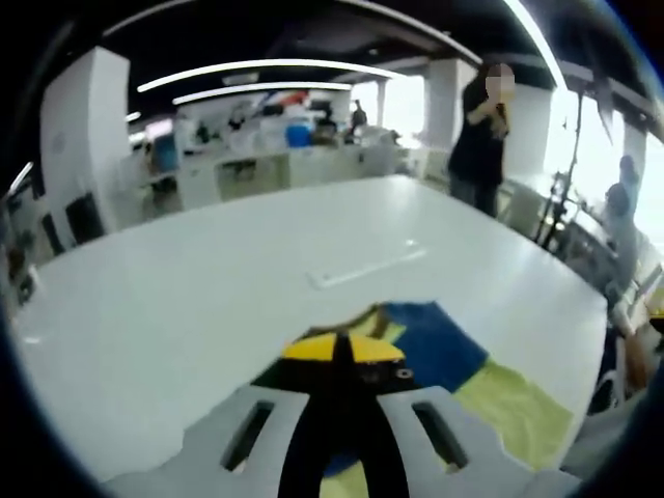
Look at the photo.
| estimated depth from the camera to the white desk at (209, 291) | 15.3 in |
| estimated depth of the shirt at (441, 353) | 11.0 in |
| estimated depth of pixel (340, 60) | 158.6 in |
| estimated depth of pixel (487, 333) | 12.1 in |
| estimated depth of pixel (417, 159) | 100.5 in |
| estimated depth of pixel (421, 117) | 166.9 in |
